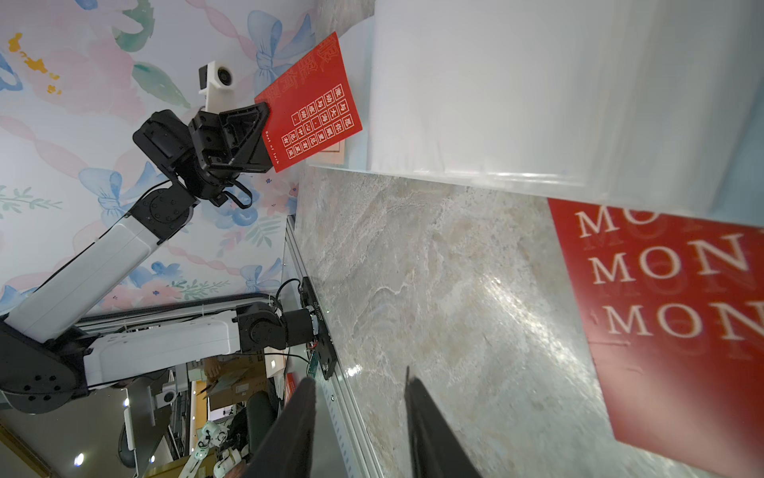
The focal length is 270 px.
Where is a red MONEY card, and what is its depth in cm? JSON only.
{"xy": [314, 118], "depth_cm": 29.5}
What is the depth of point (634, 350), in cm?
12.2
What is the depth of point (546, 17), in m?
0.14
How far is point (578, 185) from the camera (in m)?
0.13
